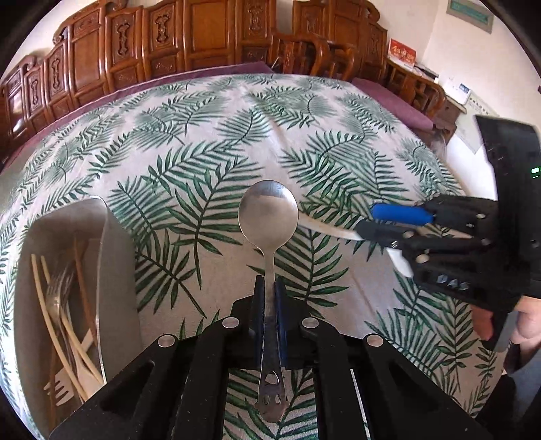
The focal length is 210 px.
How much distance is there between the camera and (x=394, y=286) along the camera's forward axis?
16.3cm

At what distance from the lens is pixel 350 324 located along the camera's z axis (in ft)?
0.469

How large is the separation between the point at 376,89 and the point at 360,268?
1.181m

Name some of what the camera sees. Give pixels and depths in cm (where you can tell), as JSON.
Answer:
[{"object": "metal spoon", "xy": [268, 216], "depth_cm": 14.5}, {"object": "white plastic fork", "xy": [61, 386]}, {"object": "metal fork", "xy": [54, 303]}]

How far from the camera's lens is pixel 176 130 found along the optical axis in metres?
0.257

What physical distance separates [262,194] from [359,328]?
0.128m

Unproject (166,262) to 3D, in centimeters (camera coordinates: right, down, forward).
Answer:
(-8.6, 2.6, 15.5)

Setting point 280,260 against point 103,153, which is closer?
point 280,260

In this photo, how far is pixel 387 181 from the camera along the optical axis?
0.241 m

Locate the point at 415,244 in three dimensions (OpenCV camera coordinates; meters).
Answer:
(0.095, 0.009, 0.113)

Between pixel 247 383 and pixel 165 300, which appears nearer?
pixel 247 383

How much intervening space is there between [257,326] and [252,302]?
17 mm

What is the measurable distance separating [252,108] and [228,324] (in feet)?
1.088

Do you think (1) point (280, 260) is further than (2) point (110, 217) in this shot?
Yes

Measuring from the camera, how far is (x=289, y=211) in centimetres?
14.8

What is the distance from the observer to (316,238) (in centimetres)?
18.2

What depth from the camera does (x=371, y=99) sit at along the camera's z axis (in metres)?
0.441

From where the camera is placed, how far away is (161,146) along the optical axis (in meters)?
0.235
